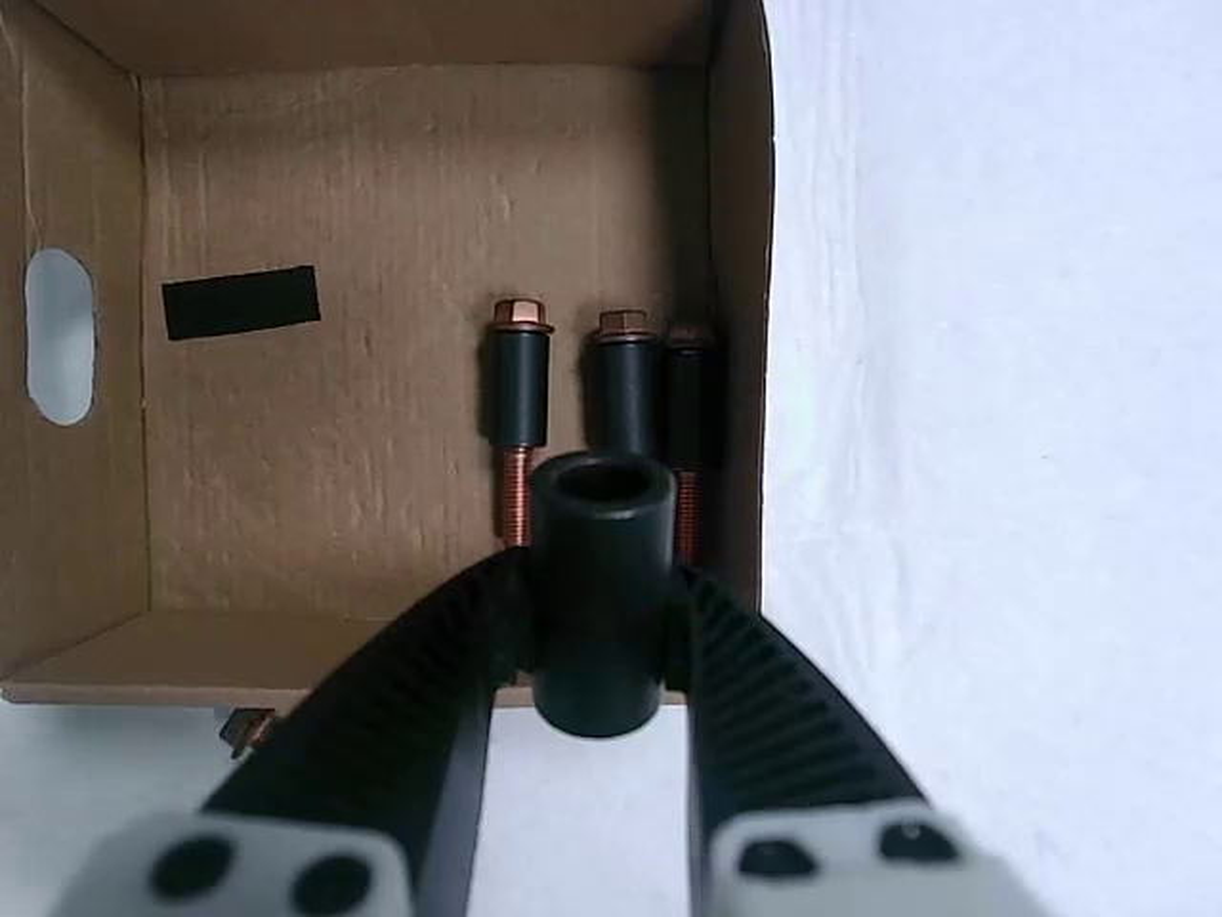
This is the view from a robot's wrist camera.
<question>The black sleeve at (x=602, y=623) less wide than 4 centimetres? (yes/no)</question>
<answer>Yes</answer>
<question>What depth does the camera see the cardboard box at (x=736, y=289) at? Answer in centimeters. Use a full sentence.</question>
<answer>The distance between the camera and the cardboard box at (x=736, y=289) comes out to 23.0 centimetres.</answer>
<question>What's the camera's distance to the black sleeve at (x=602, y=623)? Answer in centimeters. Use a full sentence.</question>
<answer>The black sleeve at (x=602, y=623) has a depth from the camera of 12.4 centimetres.</answer>
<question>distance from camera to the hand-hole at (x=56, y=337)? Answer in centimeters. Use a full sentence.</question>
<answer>The hand-hole at (x=56, y=337) is at a depth of 27.1 centimetres.</answer>
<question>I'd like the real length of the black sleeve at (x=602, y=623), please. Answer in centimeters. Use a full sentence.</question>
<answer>The actual length of the black sleeve at (x=602, y=623) is close to 4.4 centimetres.</answer>
